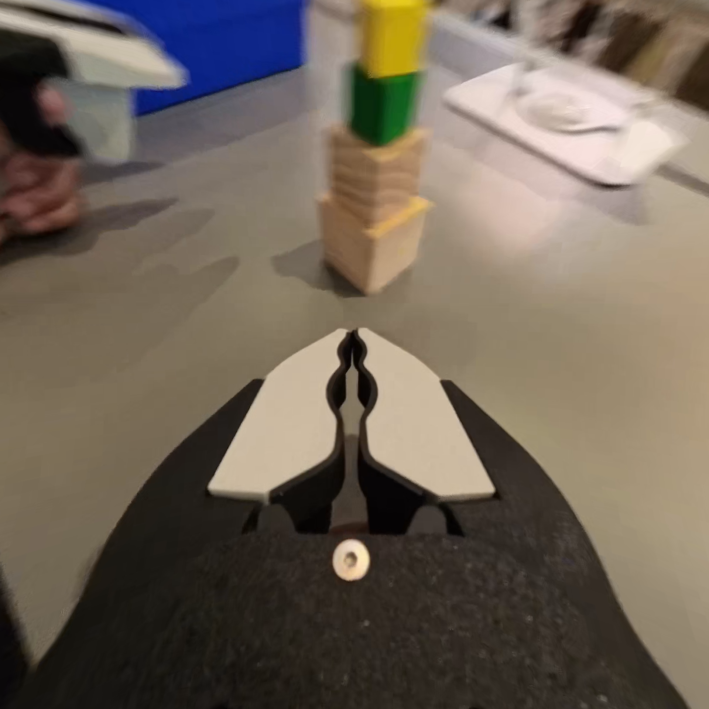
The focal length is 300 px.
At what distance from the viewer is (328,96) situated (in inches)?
13.53

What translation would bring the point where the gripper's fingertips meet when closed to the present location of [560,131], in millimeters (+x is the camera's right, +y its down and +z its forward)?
(230, -238, 187)

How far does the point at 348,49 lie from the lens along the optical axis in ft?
1.339

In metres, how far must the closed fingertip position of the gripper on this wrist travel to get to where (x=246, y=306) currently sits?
0.098

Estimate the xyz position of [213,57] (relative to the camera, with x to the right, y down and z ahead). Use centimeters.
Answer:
(-14.5, -30.7, 30.7)

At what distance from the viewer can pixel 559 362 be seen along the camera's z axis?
197mm

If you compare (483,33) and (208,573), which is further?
(483,33)

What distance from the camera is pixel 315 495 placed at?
69mm

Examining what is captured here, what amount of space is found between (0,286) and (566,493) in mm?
373

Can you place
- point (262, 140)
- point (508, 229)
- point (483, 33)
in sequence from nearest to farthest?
point (508, 229) → point (262, 140) → point (483, 33)

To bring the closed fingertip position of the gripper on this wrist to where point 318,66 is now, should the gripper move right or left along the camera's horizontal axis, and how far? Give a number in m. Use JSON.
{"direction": "left", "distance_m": 0.045}

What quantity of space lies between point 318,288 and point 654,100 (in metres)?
0.386

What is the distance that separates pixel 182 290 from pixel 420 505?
21.0 cm

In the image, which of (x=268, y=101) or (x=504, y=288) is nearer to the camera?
(x=504, y=288)

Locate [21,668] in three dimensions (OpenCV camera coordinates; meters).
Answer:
(-0.133, 0.125, 0.119)

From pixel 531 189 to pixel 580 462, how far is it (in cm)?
25.1

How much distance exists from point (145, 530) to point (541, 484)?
8.1 cm

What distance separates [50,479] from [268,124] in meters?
0.348

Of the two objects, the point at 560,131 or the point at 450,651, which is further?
the point at 560,131

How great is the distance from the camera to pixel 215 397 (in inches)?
6.83

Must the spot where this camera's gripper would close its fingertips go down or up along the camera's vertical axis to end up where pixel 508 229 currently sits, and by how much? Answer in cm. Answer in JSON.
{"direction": "up", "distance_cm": 9.8}

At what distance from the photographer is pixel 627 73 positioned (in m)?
1.017

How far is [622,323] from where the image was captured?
0.215 m

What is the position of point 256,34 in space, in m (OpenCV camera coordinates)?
(-0.105, -0.340, 0.317)

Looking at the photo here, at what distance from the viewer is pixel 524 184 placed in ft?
0.942

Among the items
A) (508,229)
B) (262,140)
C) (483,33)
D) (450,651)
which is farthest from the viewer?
(483,33)

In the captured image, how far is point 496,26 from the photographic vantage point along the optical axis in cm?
199.6
